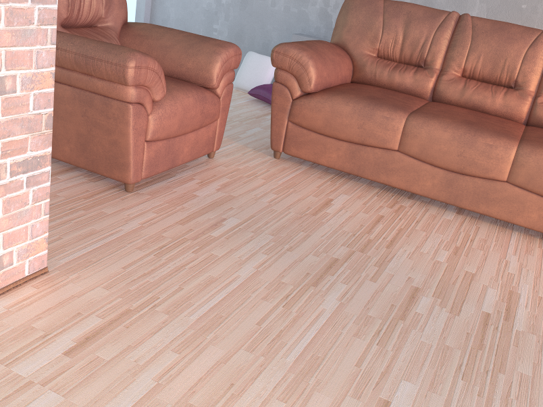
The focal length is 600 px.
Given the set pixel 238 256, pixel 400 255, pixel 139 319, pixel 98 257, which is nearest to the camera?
pixel 139 319

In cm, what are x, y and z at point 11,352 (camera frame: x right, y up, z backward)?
(-67, -38, -158)

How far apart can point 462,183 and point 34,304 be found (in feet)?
6.86

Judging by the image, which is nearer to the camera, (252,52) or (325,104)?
(325,104)

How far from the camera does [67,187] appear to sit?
2604mm

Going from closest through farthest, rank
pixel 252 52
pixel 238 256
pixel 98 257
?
pixel 98 257 → pixel 238 256 → pixel 252 52

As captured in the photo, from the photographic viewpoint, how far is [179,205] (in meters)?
2.62

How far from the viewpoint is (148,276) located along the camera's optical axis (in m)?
2.04

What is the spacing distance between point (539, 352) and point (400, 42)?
2.22m

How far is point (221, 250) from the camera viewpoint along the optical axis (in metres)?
2.30

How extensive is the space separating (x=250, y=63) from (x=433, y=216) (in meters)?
2.52

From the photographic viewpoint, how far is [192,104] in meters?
2.82

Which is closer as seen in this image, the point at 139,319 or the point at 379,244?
the point at 139,319

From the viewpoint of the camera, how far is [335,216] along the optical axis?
2.79 meters

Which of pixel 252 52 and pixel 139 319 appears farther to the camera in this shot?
pixel 252 52

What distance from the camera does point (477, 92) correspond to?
341 cm

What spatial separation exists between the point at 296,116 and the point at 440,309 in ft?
4.92

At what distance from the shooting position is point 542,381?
1.84 meters

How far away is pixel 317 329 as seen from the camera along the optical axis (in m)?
1.90

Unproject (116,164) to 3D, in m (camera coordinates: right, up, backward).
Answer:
(-0.66, 0.17, -2.59)

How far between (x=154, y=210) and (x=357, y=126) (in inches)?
47.3

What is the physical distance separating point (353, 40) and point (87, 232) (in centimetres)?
222

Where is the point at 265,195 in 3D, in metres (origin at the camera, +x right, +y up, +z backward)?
(-0.03, 0.04, -2.90)
